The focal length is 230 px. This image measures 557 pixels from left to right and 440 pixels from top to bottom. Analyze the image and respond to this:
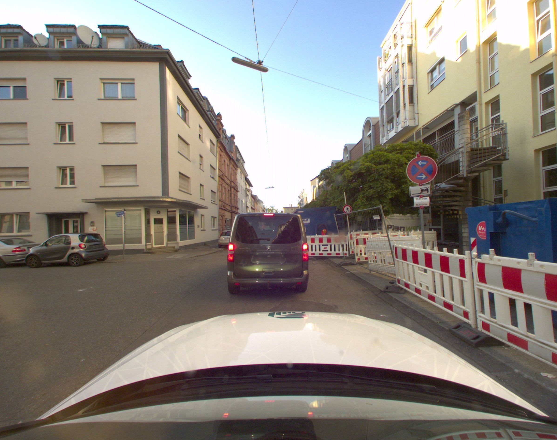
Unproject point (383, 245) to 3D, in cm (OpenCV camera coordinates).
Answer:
(299, 72, 639)

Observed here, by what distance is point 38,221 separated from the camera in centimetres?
1448

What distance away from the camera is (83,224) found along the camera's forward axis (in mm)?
14522

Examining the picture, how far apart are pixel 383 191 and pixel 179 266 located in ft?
29.5

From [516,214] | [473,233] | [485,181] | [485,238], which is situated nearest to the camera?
[516,214]

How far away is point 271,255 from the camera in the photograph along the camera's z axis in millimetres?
4908

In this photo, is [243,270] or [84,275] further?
[84,275]

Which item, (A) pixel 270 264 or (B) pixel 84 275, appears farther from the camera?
(B) pixel 84 275

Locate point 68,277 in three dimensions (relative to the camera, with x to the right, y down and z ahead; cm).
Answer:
(-729, 197, 801)

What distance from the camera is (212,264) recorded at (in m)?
9.76

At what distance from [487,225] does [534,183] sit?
306 inches

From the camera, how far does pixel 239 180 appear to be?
43108 millimetres

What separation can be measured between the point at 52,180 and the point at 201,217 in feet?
33.1

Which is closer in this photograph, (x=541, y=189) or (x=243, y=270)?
(x=243, y=270)

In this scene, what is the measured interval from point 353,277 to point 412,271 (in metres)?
2.53

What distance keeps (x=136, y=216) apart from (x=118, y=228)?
135 centimetres

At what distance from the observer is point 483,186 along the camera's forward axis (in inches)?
414

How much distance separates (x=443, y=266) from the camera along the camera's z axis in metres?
3.44

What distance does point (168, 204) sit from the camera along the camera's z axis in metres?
14.8

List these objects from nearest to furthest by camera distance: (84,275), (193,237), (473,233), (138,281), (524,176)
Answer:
(473,233) < (138,281) < (84,275) < (524,176) < (193,237)

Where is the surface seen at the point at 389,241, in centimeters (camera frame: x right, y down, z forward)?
(302, 59, 606)

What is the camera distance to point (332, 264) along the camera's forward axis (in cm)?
930

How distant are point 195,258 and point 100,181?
8346 mm
